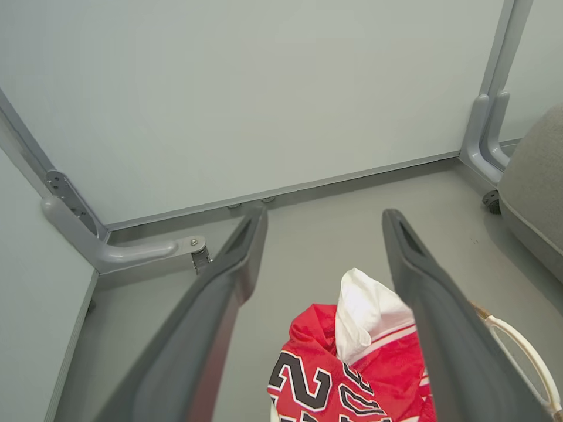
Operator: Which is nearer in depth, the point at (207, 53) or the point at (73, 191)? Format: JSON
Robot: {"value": "point at (207, 53)"}
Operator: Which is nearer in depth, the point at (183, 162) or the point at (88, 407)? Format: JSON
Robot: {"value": "point at (88, 407)"}
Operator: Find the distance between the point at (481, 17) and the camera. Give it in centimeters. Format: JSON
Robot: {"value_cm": 57.5}
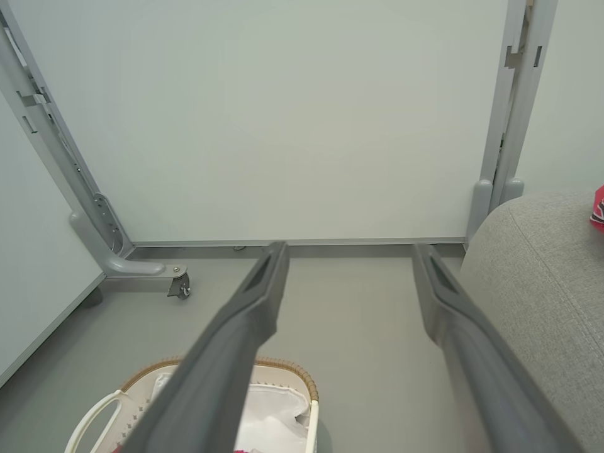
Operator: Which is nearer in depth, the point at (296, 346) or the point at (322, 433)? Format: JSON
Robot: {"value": "point at (322, 433)"}
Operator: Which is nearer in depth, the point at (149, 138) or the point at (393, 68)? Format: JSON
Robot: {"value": "point at (393, 68)"}
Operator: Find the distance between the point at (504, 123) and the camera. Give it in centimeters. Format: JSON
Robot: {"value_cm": 62.0}
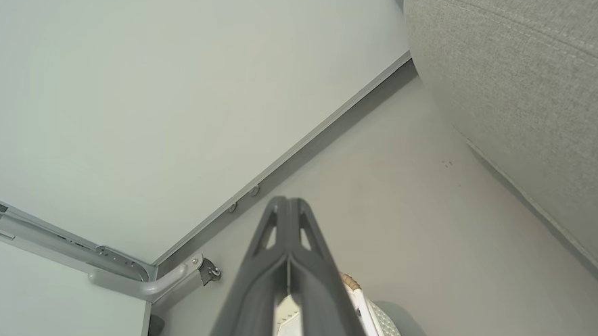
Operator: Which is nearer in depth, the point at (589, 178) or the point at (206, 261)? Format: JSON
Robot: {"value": "point at (589, 178)"}
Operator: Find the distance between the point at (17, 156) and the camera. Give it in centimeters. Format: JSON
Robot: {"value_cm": 74.1}
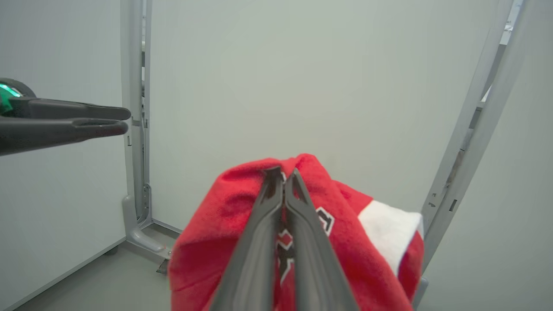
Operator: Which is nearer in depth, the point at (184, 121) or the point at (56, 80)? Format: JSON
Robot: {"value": "point at (56, 80)"}
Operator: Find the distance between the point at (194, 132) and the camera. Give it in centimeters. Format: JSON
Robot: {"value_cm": 78.1}
